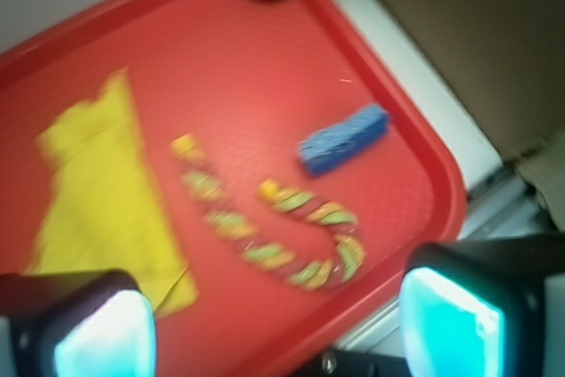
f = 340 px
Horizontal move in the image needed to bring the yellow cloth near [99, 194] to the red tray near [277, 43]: right.
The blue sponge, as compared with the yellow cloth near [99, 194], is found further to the right in the image.
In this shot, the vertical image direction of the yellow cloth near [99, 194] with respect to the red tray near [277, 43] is down.
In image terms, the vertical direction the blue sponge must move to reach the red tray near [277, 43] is up.
